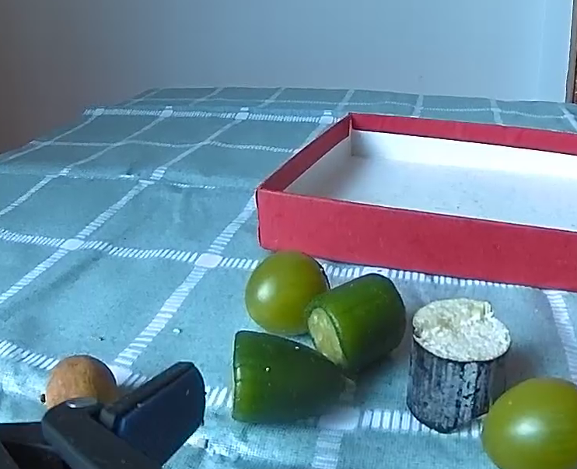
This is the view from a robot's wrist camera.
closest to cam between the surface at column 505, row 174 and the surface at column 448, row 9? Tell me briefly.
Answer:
Looks like the surface at column 505, row 174.
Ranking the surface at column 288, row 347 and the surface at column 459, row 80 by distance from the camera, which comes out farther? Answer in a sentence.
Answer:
The surface at column 459, row 80 sits farther back.
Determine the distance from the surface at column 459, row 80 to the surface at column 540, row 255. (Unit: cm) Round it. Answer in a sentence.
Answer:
My estimate is 74 centimetres.
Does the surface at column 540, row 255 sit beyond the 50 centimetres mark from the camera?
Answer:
no
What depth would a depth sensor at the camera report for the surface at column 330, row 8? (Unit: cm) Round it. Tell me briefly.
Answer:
Close to 88 centimetres.
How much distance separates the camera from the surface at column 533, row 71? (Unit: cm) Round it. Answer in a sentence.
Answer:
I'd estimate 90 centimetres.
